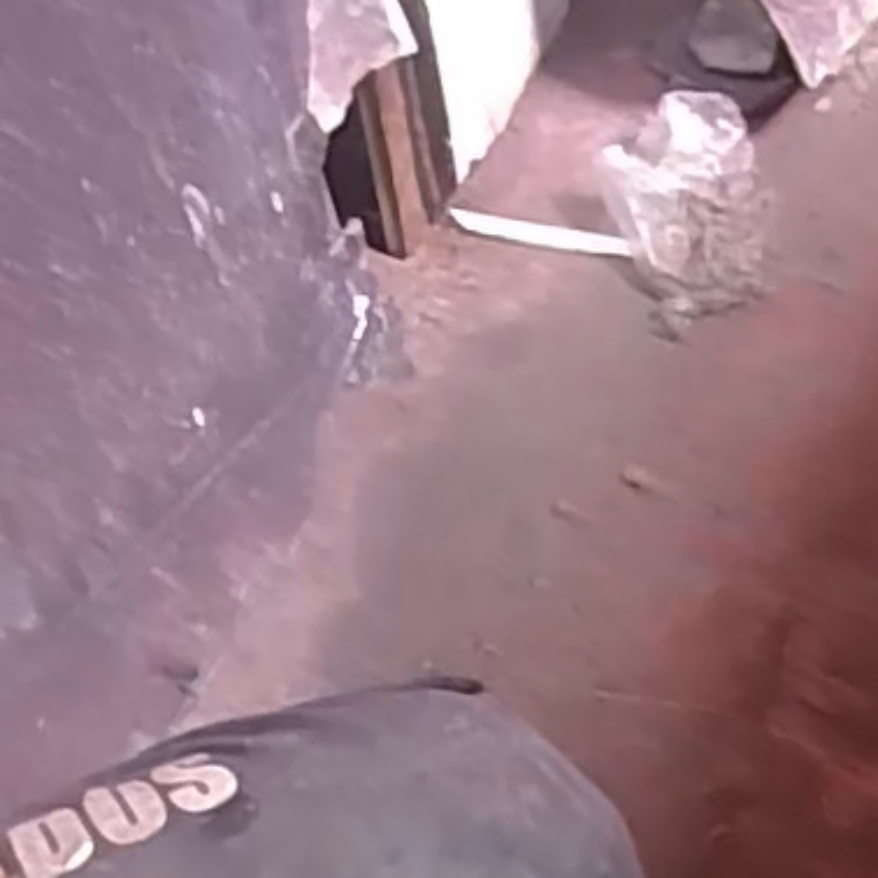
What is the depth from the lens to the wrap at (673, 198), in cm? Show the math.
Opposite edges: (659, 99), (753, 298)
Physical size parallel to the image plane ≈ 15.9 cm
Size in pixels = √((753 - 659)² + (298 - 99)²) = 220 px
Focal length ≈ 1390 px
Depth = focal length · physical size / size in pixels = 1390 · 15.9 / 220 = 100.5 cm
